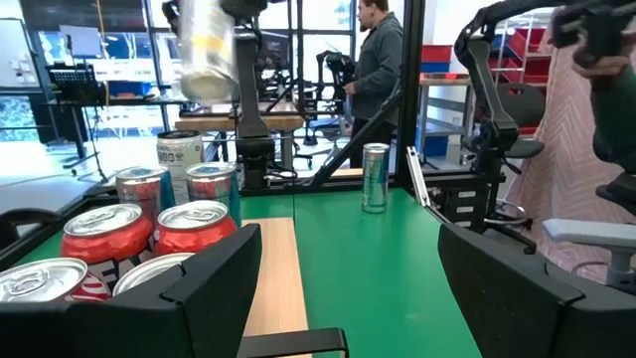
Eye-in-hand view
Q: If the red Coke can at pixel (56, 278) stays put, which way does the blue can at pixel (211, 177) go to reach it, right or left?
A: left
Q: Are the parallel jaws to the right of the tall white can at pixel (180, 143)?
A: Yes.
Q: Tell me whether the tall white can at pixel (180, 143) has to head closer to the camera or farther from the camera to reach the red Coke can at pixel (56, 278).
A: closer
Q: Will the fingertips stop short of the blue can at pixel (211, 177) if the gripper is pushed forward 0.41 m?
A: No.
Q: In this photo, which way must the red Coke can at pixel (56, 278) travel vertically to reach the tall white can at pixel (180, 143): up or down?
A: up
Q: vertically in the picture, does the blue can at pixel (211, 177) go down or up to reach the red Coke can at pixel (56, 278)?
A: down
